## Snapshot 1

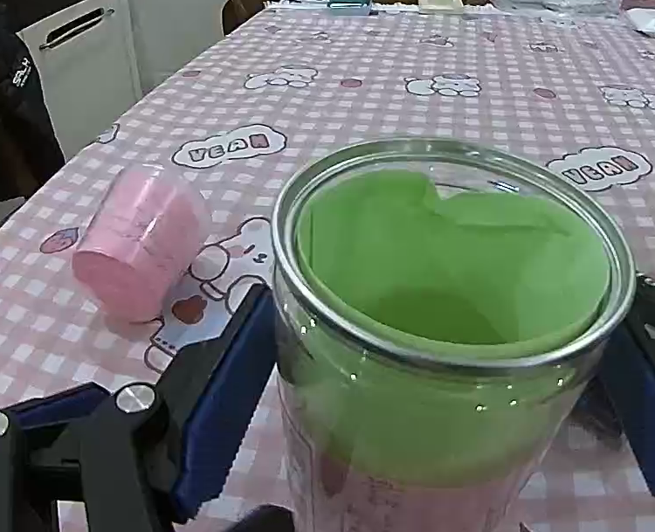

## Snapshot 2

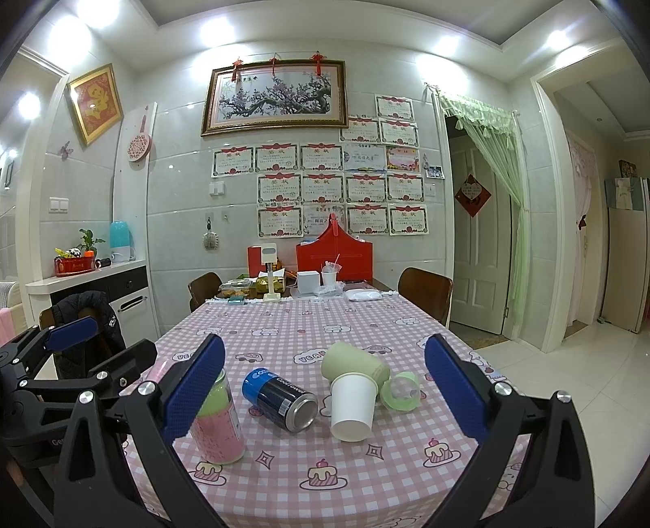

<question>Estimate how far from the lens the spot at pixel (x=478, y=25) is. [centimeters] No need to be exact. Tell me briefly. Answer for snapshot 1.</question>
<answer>About 70 cm.</answer>
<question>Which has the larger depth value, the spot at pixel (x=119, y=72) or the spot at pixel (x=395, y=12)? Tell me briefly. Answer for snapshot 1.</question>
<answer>The farther one is the spot at pixel (x=119, y=72).</answer>
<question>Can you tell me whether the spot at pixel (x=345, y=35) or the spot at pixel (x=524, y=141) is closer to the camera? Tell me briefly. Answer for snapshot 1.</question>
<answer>Closer: the spot at pixel (x=524, y=141)</answer>
